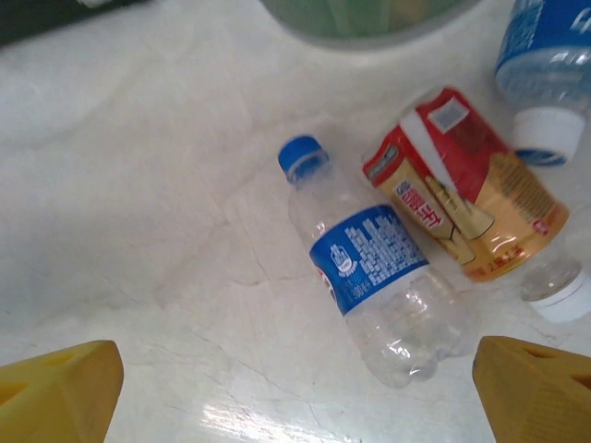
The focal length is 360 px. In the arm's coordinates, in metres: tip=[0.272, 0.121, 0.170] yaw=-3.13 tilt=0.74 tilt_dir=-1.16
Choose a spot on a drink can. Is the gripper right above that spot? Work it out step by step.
Drink can: pixel (462, 208)
Spot straight below the gripper: (364, 329)
Gap right in the image ≈ 0.052 m
Gap up in the image ≈ 0.056 m
Image right, in the arm's axes = (cos(yaw), sin(yaw)) = (cos(-3.13), sin(-3.13)) = (-1.000, -0.012)
Image up, in the arm's axes = (-sin(yaw), cos(yaw)) = (0.012, -1.000)
Move = gap right · image right + gap up · image up = 0.052 · (-1.000, -0.012) + 0.056 · (0.012, -1.000) = (-0.051, -0.057) m
New position = tip + move = (0.272, 0.121) + (-0.051, -0.057) = (0.221, 0.064) m
Length of the move = √((-0.051)² + (-0.057)²) = 0.076 m
Lined up (within 0.02 m)? 0.076 ≥ 0.02, so no
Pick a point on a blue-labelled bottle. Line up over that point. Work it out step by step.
Blue-labelled bottle: pixel (545, 46)
Spot straight below the gripper: (364, 329)
Gap right in the image ≈ 0.095 m
Gap up in the image ≈ 0.130 m
Image right, in the arm's axes = (cos(yaw), sin(yaw)) = (cos(-3.13), sin(-3.13)) = (-1.000, -0.012)
Image up, in the arm's axes = (-sin(yaw), cos(yaw)) = (0.012, -1.000)
Move = gap right · image right + gap up · image up = 0.095 · (-1.000, -0.012) + 0.130 · (0.012, -1.000) = (-0.093, -0.131) m
New position = tip + move = (0.272, 0.121) + (-0.093, -0.131) = (0.179, -0.010) m
Length of the move = √((-0.093)² + (-0.131)²) = 0.161 m
Lined up already (within 0.02 m)? 0.161 ≥ 0.02, so no
